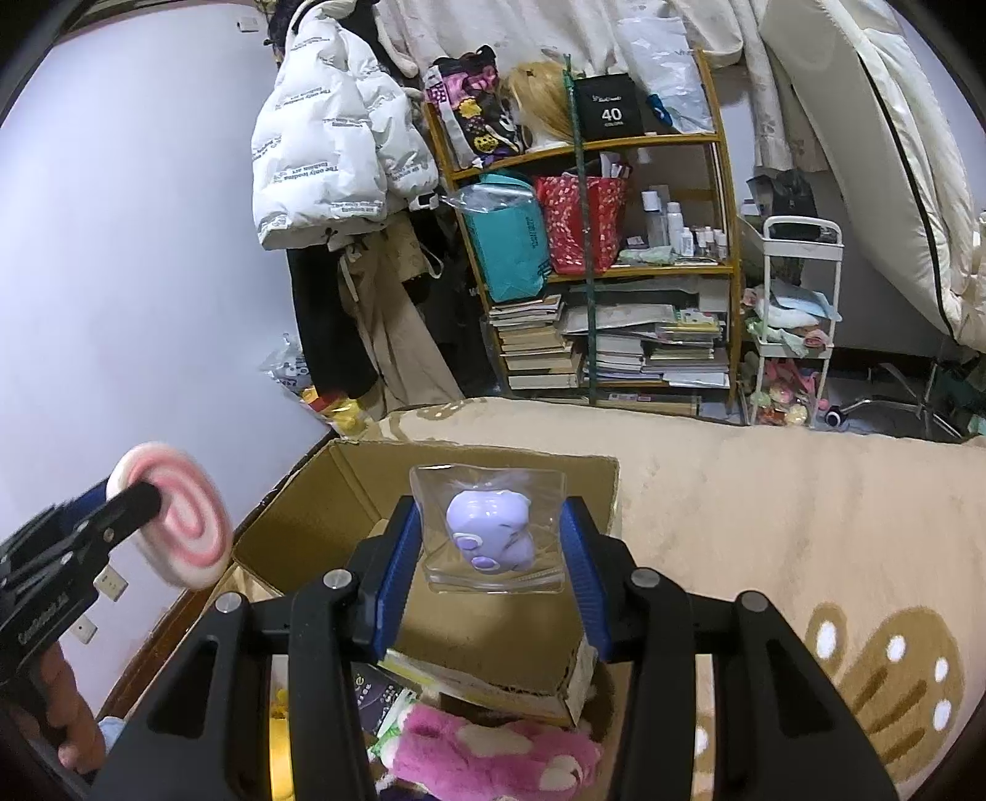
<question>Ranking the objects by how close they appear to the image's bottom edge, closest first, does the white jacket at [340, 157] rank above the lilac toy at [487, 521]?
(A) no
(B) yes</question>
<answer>A</answer>
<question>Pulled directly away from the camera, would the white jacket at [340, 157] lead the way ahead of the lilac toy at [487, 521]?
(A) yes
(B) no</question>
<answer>A</answer>
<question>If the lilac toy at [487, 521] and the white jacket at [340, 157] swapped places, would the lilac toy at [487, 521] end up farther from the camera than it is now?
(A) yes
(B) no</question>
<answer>A</answer>
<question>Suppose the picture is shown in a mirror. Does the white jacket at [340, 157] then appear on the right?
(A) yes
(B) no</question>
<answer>A</answer>
